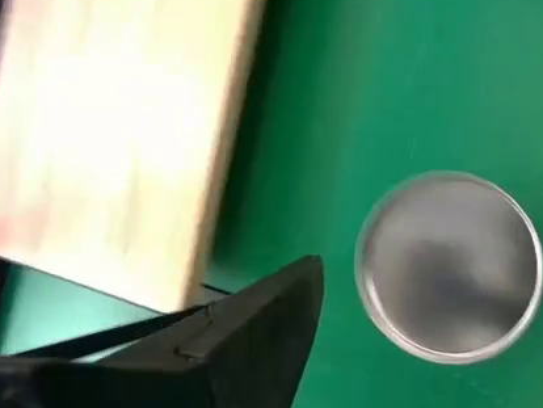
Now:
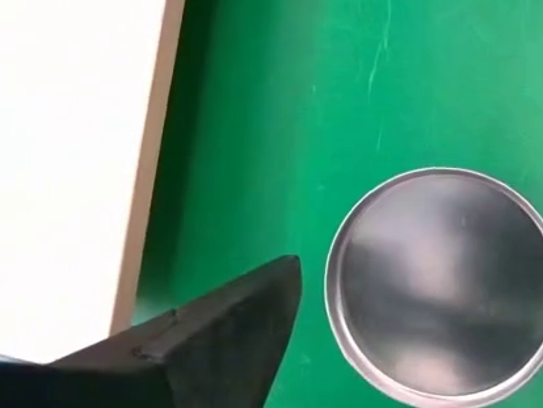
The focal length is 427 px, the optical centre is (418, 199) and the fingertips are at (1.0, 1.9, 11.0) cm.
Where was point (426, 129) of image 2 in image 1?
[456, 136]
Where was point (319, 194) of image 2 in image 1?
[358, 191]
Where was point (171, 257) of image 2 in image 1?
[233, 241]
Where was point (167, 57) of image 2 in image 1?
[237, 85]
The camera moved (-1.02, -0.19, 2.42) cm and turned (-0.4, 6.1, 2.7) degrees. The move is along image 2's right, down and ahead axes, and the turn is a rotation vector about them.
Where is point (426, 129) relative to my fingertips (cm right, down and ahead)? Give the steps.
In image 1: (456, 136)
Lens distortion: small
Corrected for the turn = (456, 136) rotated by (0.4, -6.1, -2.7) degrees = (407, 133)
Shift in x = 407 - 426 = -19 px
Pixels from centre = 407 - 418 = -11 px
Depth = (focal length × move right - pixels from centre × move ahead) / shift = (427 × (-1.02) - (-11) × 2.42) / (-19) = (-435.54 - (-26.62)) / (-19) = -408.92 / (-19) = 21.5 cm
Right of the camera = (x - centre x) × depth / focal length = (426 - 418) × 21.5 / 427 = 0.4 cm
Down from the camera = (y - centre y) × depth / focal length = (129 - 199) × 21.5 / 427 = -3.5 cm
Offset = (right, down, depth) - fingertips = (0.4, -3.5, 21.5) - (1.0, 1.9, 11.0) = (-0.6, -5.4, 10.5) cm
Between the fingers? no
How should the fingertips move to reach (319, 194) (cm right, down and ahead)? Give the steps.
In image 1: (358, 191)
Lens distortion: small
Corrected for the turn = (358, 191) rotated by (0.4, -6.1, -2.7) degrees = (310, 192)
Shift in x = 310 - 319 = -9 px, too small to triangulate
Estimated depth ≈ 23.2 cm
Right of the camera = (x - centre x) × depth / focal length = (319 - 418) × 23.2 / 427 = -5.4 cm
Down from the camera = (y - centre y) × depth / focal length = (194 - 199) × 23.2 / 427 = -0.3 cm
Offset = (right, down, depth) - fingertips = (-5.4, -0.3, 23.2) - (1.0, 1.9, 11.0) = (-6.4, -2.2, 12.2) cm
Between the fingers? no
